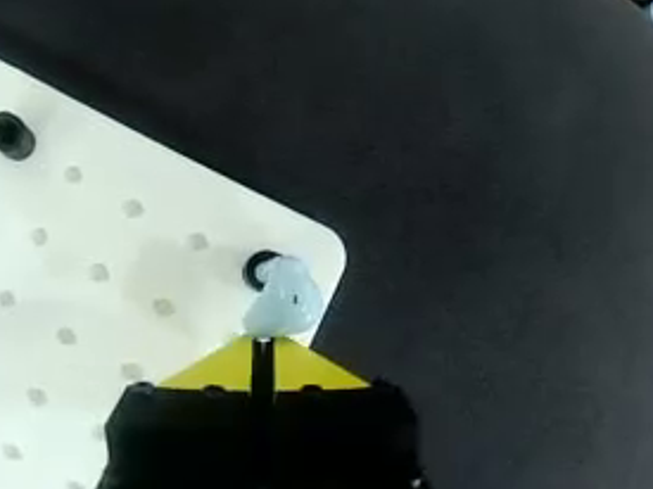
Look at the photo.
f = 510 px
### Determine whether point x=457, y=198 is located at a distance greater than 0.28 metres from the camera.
no

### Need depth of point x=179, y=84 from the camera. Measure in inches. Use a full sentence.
Looking through the camera, point x=179, y=84 is about 5.6 inches away.

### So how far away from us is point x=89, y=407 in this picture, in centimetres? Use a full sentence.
The distance from the camera to point x=89, y=407 is 12.2 centimetres.

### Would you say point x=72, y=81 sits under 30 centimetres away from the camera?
yes

